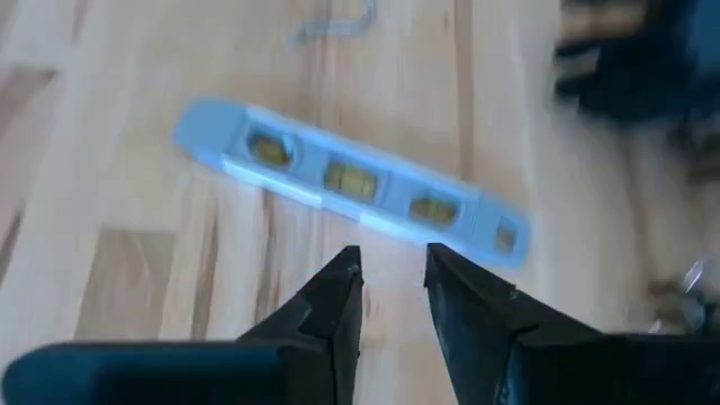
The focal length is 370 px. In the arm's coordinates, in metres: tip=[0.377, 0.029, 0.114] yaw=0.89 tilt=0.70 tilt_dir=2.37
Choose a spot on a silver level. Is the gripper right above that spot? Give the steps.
Silver level: pixel (290, 158)
Where the gripper would land: (361, 293)
Error right in the image ≈ -0.045 m
Error up in the image ≈ 0.078 m
Image right, in the arm's axes = (cos(yaw), sin(yaw)) = (cos(0.89), sin(0.89)) = (0.629, 0.777)
Image up, in the arm's axes = (-sin(yaw), cos(yaw)) = (-0.777, 0.629)
Move = error right × image right + error up × image up = -0.045 × (0.629, 0.777) + 0.078 × (-0.777, 0.629) = (-0.089, 0.014) m
Target = tip + move = (0.377, 0.029) + (-0.089, 0.014) = (0.288, 0.043) m
Distance to move = √((-0.089)² + 0.014²) = 0.090 m
Lined up (within 0.02 m)? 0.090 ≥ 0.02, so no
